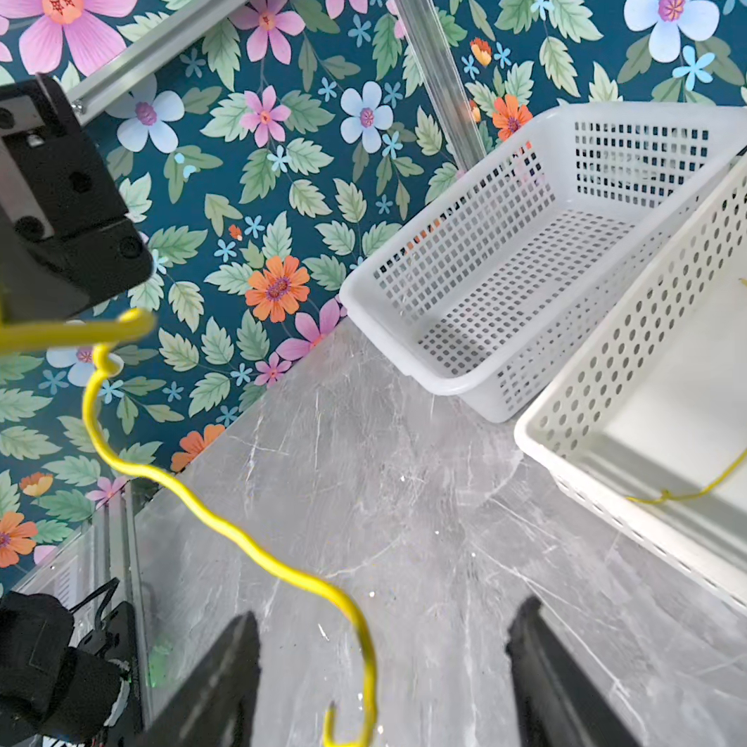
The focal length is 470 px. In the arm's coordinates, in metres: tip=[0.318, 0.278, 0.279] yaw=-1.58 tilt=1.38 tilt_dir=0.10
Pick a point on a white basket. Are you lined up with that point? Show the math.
White basket: pixel (626, 366)
Where the gripper would land if it went straight down: below the picture
Gap right in the picture ≈ 0.114 m
Gap up in the picture ≈ 0.257 m
Picture right, in the arm's axes = (cos(yaw), sin(yaw)) = (cos(-1.58), sin(-1.58)) = (-0.009, -1.000)
Picture up, in the arm's axes = (-sin(yaw), cos(yaw)) = (1.000, -0.009)
Move = gap right · picture right + gap up · picture up = 0.114 · (-0.009, -1.000) + 0.257 · (1.000, -0.009) = (0.256, -0.116) m
New position = tip + move = (0.318, 0.278) + (0.256, -0.116) = (0.574, 0.162) m
Length of the move = √(0.256² + (-0.116)²) = 0.281 m
Lined up (within 0.02 m)? 0.281 ≥ 0.02, so no
